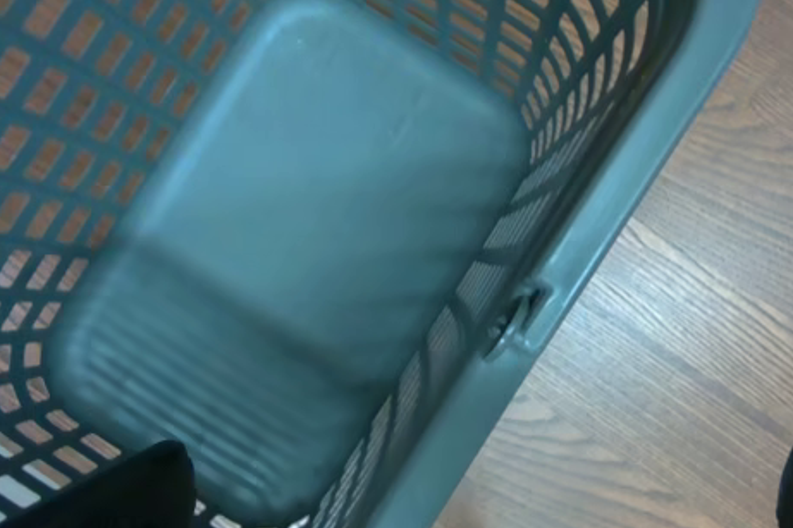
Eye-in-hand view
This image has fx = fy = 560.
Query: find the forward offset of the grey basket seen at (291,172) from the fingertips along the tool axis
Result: 33.8 cm
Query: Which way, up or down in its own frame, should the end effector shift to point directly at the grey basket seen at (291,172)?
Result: Down
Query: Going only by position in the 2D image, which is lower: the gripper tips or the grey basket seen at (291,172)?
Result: The gripper tips
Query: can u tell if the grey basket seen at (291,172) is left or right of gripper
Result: Left
